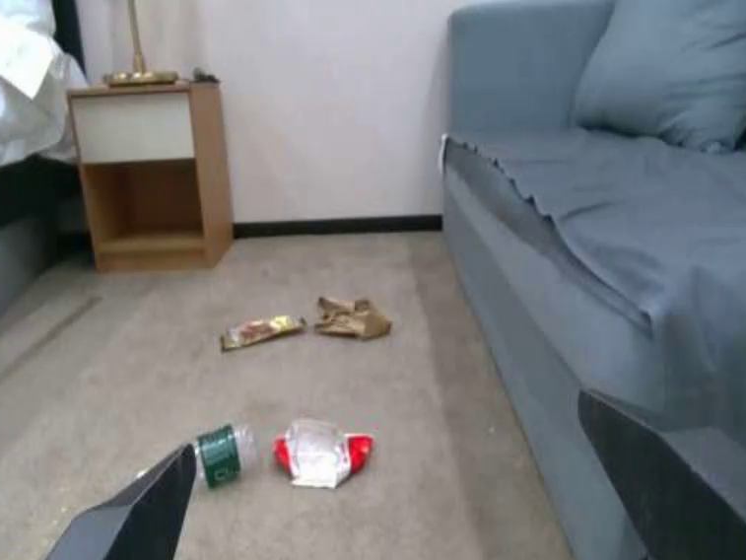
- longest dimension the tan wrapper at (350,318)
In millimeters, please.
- 173 mm
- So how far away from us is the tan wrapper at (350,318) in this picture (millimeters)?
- 1132 mm
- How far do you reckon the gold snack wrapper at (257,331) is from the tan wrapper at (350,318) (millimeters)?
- 220 mm
